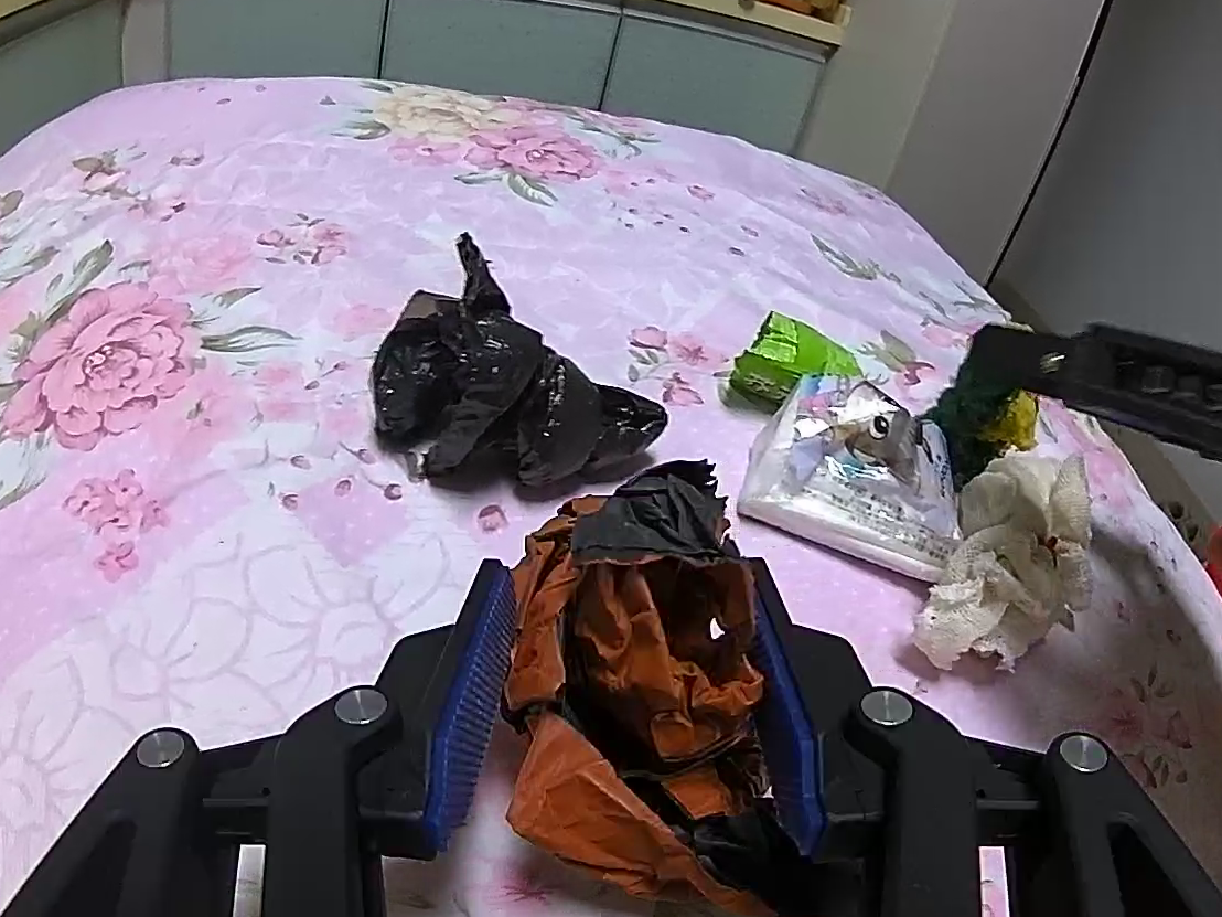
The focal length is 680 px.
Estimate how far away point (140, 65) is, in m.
0.776
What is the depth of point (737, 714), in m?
0.093
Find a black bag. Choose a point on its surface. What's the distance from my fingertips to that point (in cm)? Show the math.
Where the fingertips would meet: pixel (614, 592), depth ≈ 13.1 cm
Black bag: pixel (507, 400), depth ≈ 16.9 cm
Forward = object depth - fingertip depth = 16.9 - 13.1 = 3.8 cm
Right of the fingertips ≈ -2.7 cm
Down from the fingertips ≈ -3.8 cm
Straight-line distance = sqrt(forward^2 + right^2 + down^2) = sqrt(3.8^2 + (-2.7)^2 + (-3.8)^2) = 6.0 cm
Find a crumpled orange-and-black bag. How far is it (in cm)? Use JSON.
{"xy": [656, 708], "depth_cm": 9.5}
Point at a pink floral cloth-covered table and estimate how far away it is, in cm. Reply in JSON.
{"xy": [66, 543], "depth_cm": 13.4}
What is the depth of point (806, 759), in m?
0.068
